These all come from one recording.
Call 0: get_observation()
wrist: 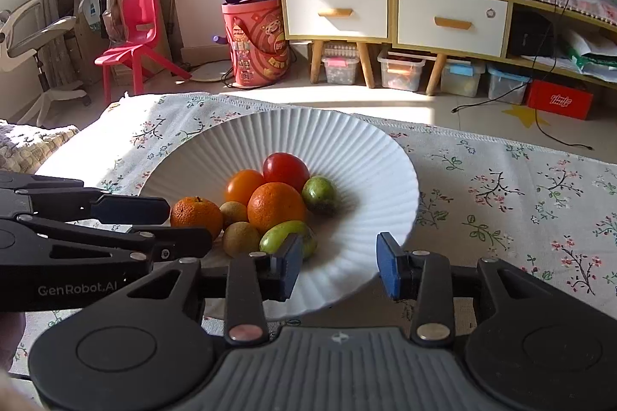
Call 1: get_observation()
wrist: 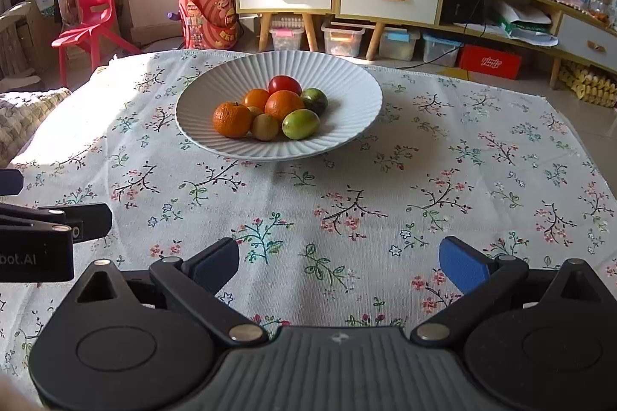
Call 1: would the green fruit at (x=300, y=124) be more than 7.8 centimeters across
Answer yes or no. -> No
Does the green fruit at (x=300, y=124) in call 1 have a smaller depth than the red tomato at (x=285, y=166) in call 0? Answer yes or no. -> No
